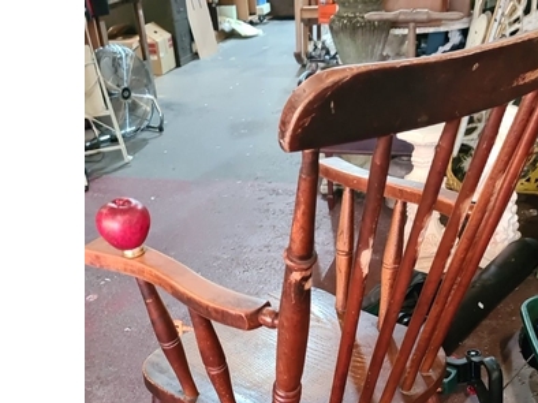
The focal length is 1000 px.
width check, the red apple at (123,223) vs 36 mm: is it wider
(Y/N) Y.
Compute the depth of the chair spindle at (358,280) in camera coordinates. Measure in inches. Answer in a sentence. Seen from the camera, the chair spindle at (358,280) lies at a depth of 57.0 in.
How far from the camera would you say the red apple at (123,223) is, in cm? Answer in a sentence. Looking through the camera, the red apple at (123,223) is about 150.3 cm away.
